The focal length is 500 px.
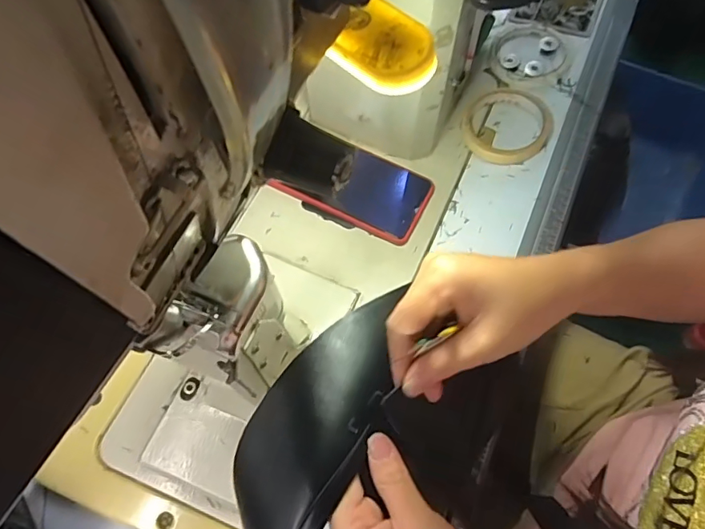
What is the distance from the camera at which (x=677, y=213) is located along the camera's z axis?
1.33 metres

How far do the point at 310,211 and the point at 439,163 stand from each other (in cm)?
14.1

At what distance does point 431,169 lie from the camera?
509mm

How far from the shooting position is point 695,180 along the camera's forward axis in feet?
4.28

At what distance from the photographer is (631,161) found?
1.29 m

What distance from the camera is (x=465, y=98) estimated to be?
0.56m

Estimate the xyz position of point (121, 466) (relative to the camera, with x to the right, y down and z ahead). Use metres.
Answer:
(-0.182, 0.159, 0.416)

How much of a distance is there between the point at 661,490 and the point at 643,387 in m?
0.28

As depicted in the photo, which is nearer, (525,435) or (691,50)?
(525,435)

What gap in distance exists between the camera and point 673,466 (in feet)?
0.87

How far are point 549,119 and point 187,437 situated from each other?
45.0 centimetres

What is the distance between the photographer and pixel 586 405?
51.5cm

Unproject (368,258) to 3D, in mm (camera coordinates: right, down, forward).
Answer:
(16, -6, 482)

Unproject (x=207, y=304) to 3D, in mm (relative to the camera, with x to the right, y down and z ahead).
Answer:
(-77, 21, 277)

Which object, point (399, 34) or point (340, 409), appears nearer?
point (399, 34)

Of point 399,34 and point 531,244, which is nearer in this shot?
point 399,34

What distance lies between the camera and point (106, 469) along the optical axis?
416 mm

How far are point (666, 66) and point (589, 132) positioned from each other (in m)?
1.36

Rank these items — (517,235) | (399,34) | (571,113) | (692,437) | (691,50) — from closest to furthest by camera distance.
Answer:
(399,34)
(692,437)
(517,235)
(571,113)
(691,50)

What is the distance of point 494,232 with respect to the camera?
48.4 cm

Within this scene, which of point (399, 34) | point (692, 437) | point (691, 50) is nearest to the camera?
point (399, 34)

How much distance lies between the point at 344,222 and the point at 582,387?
0.31 metres

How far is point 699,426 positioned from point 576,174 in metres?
0.32
